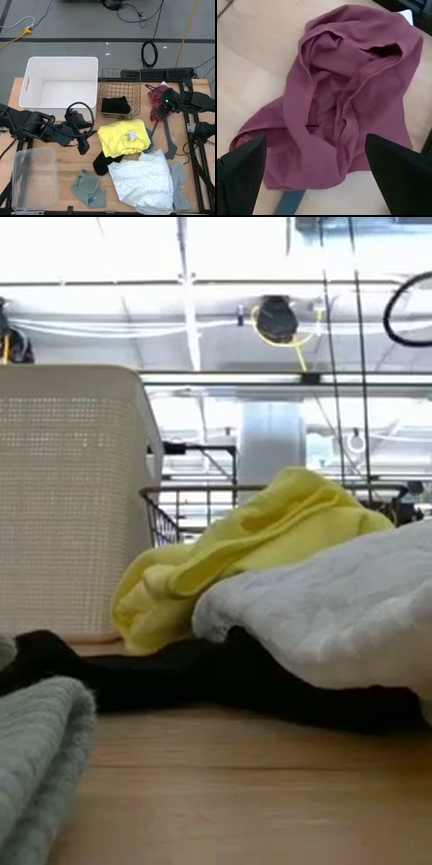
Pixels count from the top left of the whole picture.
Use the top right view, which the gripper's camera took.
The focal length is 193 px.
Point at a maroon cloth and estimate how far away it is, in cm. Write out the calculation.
Pixel: (343, 89)
Edge pixels: (292, 190), (402, 16)
Span in the image = √((402 − 292)² + (190 − 16)²) = 206 px
Actual span ≈ 20.1 cm
Distance from the camera = focal length × actual span / span in the image = 193 × 20.1 / 206 = 18.8 cm
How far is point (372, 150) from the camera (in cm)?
9.7
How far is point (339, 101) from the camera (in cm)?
20.4
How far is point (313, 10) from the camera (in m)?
0.246
